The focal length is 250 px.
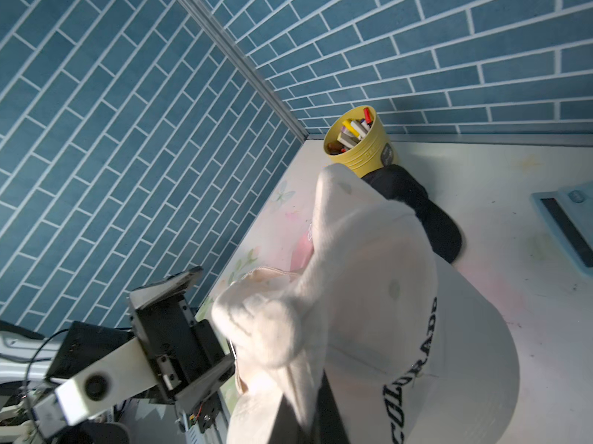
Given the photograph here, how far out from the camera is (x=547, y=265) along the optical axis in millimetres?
324

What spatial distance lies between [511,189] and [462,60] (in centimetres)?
21.0

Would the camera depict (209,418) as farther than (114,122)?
No

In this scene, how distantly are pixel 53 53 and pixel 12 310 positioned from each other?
1.964ft

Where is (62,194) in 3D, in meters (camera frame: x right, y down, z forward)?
(-0.602, -0.066, 0.655)

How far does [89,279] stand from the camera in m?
0.73

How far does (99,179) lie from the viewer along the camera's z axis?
2.261 ft

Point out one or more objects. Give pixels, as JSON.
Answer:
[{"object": "held cap", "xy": [326, 308]}]

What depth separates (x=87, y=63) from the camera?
24.84 inches

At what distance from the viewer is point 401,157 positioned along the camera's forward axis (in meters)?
0.58

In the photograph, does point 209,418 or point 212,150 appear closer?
point 209,418

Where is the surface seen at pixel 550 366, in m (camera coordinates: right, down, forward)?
(0.296, 0.156, 0.279)

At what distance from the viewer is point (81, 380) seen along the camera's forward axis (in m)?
0.19

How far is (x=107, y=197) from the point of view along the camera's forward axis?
708 millimetres

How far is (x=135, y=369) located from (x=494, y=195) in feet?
1.75

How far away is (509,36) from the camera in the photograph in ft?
1.12

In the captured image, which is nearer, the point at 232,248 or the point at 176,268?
the point at 176,268

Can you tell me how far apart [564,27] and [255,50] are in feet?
2.10
